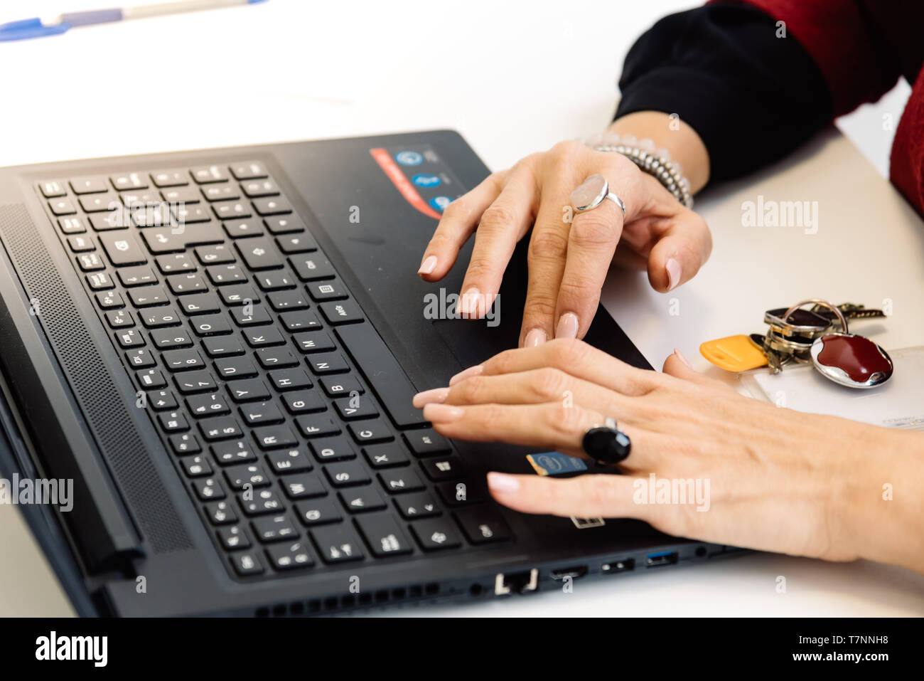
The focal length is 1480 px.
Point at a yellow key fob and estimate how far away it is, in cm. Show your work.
Location: (733, 354)
Edges: (699, 349), (766, 357)
Span in the image = sqrt((766 - 699)**2 + (357 - 349)**2) = 67 px
Actual span ~ 3.8 cm
Depth = focal length * actual span / span in the image = 1480 * 3.8 / 67 = 83.9 cm
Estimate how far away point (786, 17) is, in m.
1.061
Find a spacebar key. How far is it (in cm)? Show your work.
Location: (382, 372)
Edges: (350, 324), (416, 425)
Span in the image = sqrt((416 - 350)**2 + (425 - 324)**2) = 121 px
Actual span ~ 6.4 cm
Depth = focal length * actual span / span in the image = 1480 * 6.4 / 121 = 78.3 cm
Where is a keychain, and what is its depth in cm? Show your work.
Location: (809, 344)
Edges: (699, 346), (888, 355)
Span in the image = sqrt((888 - 699)**2 + (355 - 346)**2) = 189 px
Actual span ~ 10.6 cm
Depth = focal length * actual span / span in the image = 1480 * 10.6 / 189 = 83.0 cm
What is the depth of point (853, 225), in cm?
98.9
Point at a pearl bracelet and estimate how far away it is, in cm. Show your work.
Location: (647, 161)
Edges: (594, 135), (692, 196)
Span in the image = sqrt((692 - 594)**2 + (196 - 135)**2) = 115 px
Actual span ~ 7.4 cm
Depth = focal length * actual span / span in the image = 1480 * 7.4 / 115 = 95.2 cm
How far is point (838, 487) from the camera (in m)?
0.717
